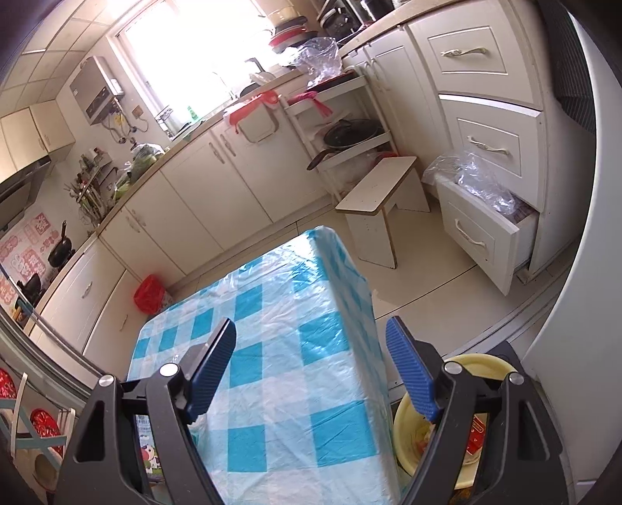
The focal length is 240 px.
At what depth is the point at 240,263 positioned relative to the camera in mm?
1393

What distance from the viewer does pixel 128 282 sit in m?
1.334

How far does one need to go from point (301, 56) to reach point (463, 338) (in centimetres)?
111.4

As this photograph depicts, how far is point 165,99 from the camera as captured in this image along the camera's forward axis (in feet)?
4.158

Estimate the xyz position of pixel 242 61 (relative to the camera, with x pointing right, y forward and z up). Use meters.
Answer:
(-0.457, 1.129, 1.329)

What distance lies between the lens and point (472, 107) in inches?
14.24

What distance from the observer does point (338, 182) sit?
1.039 metres

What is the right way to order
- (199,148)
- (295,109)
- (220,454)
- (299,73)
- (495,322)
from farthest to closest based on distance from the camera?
(199,148) > (299,73) > (295,109) > (495,322) > (220,454)

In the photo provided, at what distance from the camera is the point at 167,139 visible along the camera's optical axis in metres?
1.375

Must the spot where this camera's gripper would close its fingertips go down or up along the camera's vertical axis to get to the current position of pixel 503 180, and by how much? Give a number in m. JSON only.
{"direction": "up", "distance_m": 0.222}

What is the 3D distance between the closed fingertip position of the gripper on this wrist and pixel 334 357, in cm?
12.1

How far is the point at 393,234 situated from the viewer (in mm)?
955

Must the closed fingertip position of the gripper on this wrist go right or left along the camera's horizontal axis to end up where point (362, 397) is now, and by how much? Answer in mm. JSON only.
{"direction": "right", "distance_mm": 46}

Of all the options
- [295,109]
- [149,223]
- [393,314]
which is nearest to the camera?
[393,314]

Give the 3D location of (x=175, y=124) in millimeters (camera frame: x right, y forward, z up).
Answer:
(-1053, 1411, 1059)

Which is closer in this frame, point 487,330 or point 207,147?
point 487,330

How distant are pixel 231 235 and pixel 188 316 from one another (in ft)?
3.352

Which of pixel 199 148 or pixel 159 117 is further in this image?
pixel 159 117

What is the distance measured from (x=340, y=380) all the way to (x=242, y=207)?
4.035 ft

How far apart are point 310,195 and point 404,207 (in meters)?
0.529

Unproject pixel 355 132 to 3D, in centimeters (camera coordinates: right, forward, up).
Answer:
(20.0, 95.7, 57.7)

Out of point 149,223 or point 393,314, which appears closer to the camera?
point 393,314

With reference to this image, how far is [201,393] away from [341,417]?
6.12 inches

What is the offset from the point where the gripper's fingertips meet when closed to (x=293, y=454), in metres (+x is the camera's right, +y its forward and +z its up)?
(-0.017, 0.038, -0.143)

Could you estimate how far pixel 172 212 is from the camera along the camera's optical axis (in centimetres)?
122.7

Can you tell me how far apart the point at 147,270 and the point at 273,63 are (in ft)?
5.501

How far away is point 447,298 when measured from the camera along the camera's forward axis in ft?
2.096
